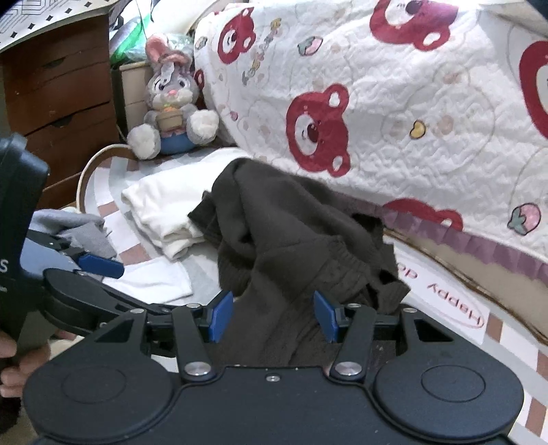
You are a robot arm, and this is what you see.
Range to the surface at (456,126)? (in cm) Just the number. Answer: 35.2
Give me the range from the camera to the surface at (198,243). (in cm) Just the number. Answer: 49.3
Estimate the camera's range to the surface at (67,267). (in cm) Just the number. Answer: 13.7
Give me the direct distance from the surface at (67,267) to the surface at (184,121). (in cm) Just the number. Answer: 76.4
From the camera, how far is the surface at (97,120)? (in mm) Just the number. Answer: 561
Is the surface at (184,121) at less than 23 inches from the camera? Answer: nope
